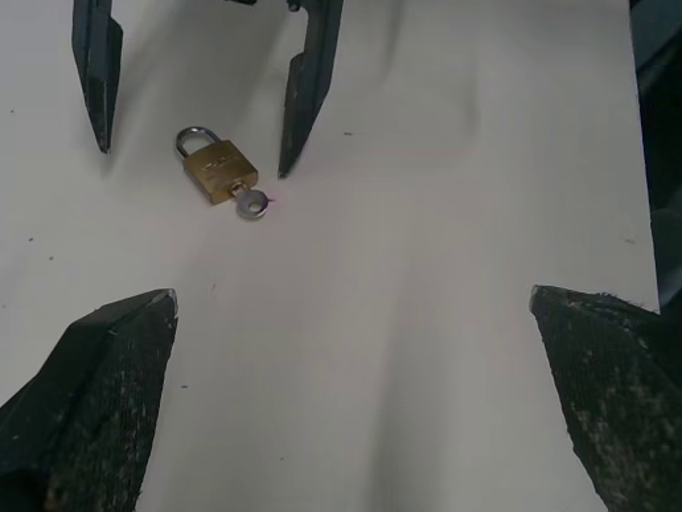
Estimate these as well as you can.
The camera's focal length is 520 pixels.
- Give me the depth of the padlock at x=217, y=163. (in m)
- 0.204 m
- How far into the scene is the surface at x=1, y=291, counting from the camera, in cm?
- 17.3 cm
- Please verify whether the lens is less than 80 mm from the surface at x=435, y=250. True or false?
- false
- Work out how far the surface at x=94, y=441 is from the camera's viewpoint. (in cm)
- 6.4 cm
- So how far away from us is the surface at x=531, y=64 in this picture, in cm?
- 28.3 cm
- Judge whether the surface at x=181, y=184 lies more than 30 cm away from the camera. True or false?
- false
